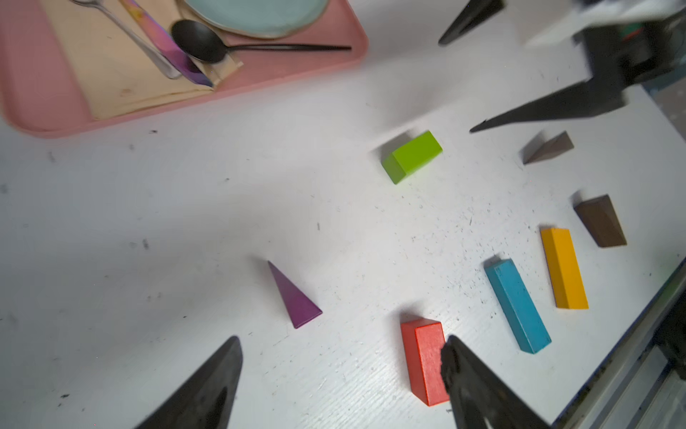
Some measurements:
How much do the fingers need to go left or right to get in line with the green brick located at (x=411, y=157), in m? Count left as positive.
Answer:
-0.08
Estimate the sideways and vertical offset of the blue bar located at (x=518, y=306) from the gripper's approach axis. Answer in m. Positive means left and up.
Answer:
(-0.19, -0.12)
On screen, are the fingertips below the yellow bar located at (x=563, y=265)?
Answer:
yes
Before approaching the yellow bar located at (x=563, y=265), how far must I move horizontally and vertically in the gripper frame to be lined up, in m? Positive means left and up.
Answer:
(-0.27, -0.10)
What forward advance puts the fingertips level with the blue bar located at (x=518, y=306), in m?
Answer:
0.13
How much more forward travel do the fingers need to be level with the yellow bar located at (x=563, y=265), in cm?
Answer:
17
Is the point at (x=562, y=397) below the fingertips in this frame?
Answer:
yes
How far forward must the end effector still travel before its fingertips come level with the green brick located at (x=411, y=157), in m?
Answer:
0.20
